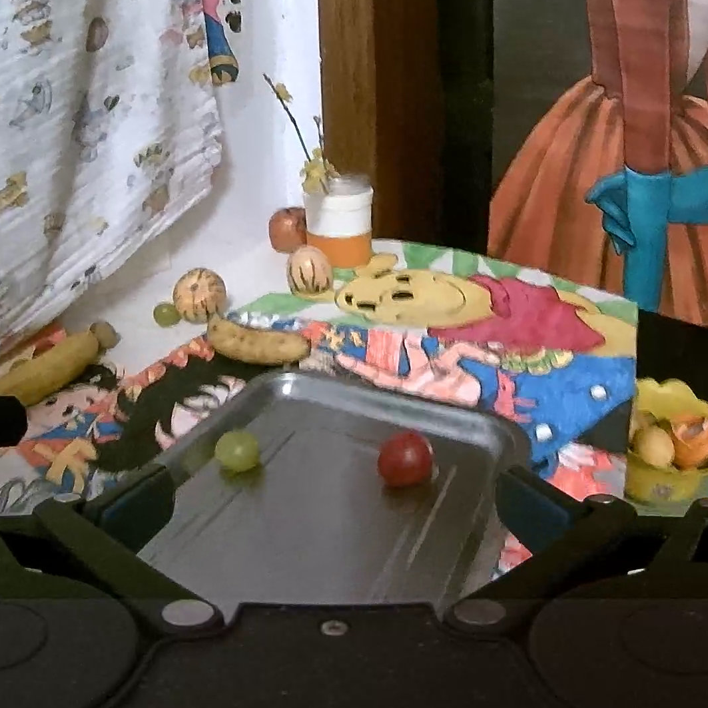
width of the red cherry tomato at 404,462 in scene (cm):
3.2
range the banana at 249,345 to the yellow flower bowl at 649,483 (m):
0.504
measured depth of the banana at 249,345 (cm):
39.8
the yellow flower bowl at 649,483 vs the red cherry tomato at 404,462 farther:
yellow flower bowl
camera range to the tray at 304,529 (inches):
10.1
